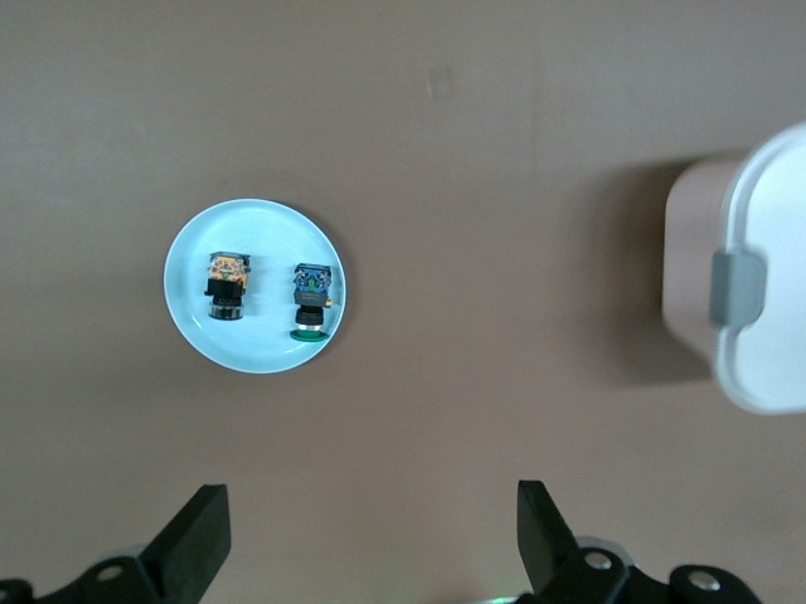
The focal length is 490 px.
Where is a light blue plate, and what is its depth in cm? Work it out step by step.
Pixel: (270, 232)
Endpoints: (190, 221), (319, 350)
Size in pixels = √((319 − 190)² + (350 − 221)²) = 182 px
Real size ≈ 18.4 cm
Distance from the camera = focal length × real size ÷ size in pixels = 490 × 18.4 ÷ 182 = 49.5 cm
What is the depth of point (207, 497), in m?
0.139
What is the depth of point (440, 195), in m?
0.504
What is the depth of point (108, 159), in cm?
47.7
